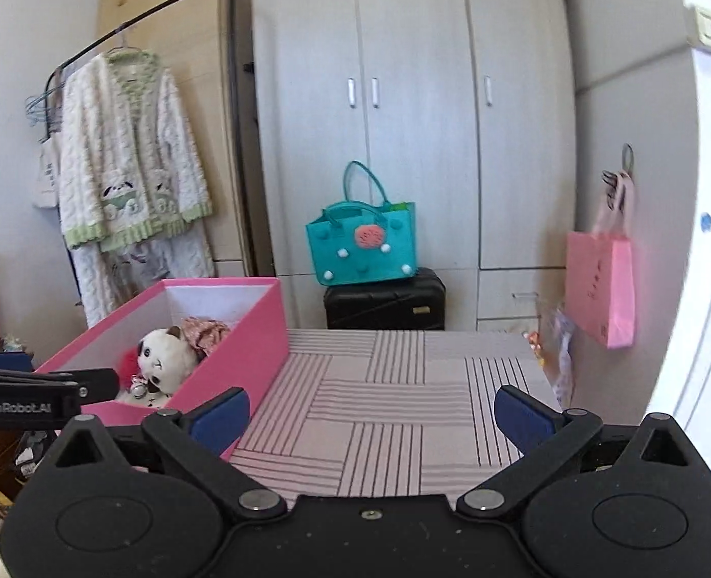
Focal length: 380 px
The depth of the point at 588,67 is 901 mm.
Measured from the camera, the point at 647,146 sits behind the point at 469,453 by 317 mm.
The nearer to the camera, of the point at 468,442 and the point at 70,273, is the point at 468,442.
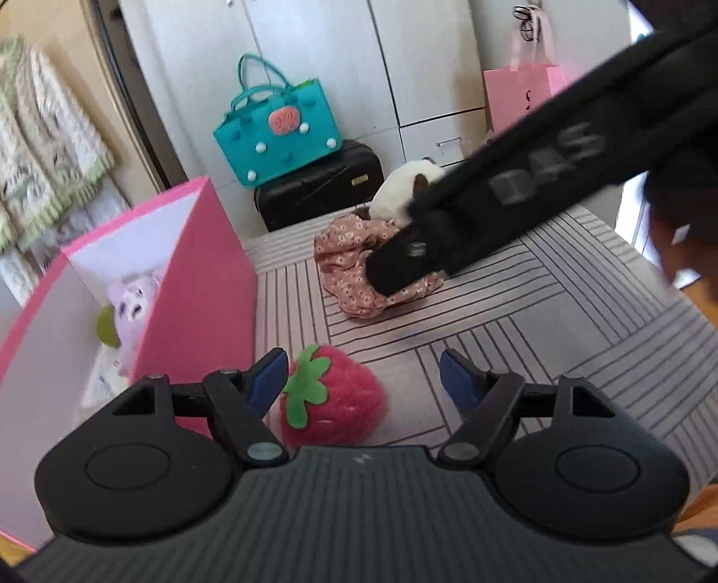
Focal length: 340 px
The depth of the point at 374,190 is 909 mm.
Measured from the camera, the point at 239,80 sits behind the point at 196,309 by 636 mm.
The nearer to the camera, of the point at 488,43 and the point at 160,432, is the point at 160,432.
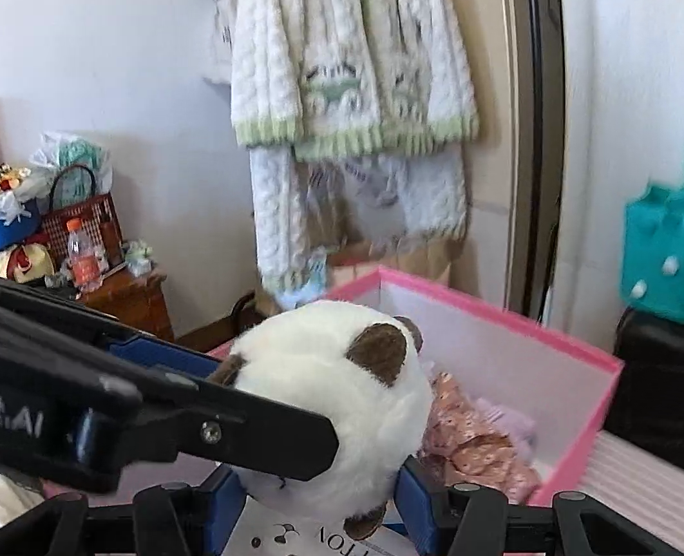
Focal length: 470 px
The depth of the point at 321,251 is 1329 mm.
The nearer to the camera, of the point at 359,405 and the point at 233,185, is the point at 359,405.
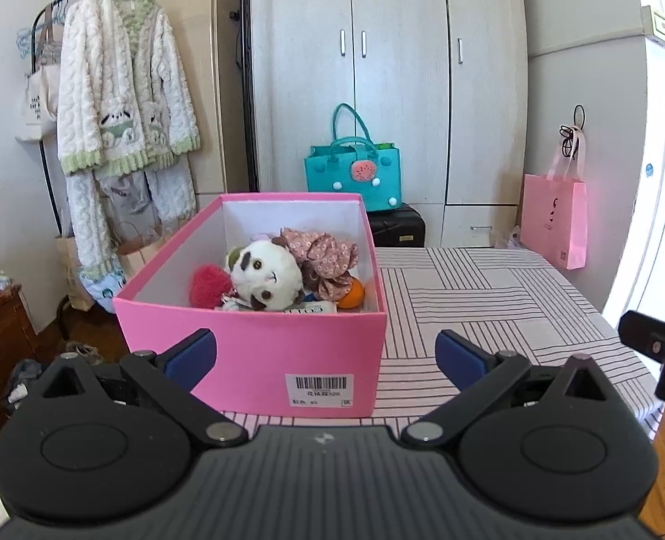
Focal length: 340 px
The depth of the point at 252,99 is 1076 mm.
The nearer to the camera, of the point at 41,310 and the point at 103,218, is the point at 103,218.
